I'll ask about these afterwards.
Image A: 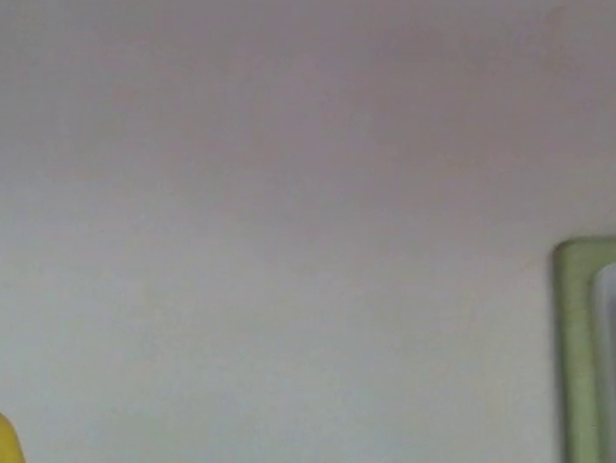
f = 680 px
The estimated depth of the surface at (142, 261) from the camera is 15.6 centimetres.
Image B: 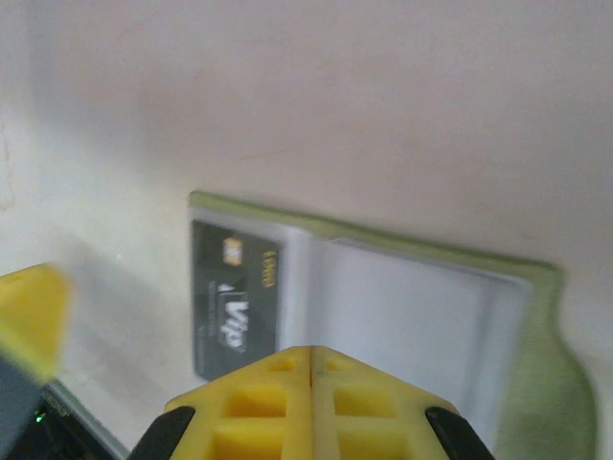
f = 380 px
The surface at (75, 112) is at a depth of 23.8 centimetres.
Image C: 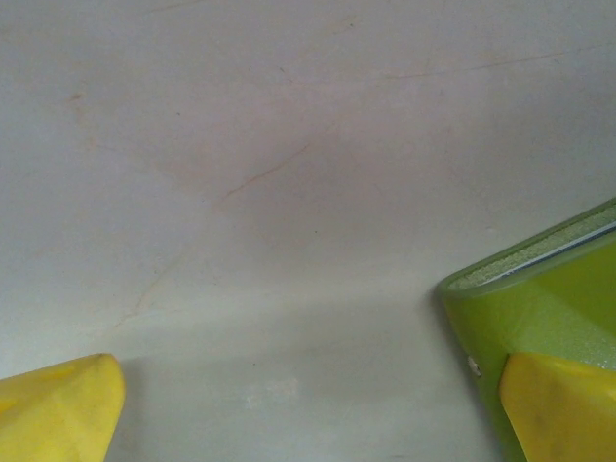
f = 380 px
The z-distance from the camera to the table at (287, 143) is 9.9 centimetres.
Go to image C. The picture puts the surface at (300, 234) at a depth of 10.2 centimetres.
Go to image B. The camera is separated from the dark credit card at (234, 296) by 17.4 centimetres.
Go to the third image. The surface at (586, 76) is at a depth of 9.8 centimetres.
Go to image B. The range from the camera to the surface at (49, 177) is 27.6 centimetres.
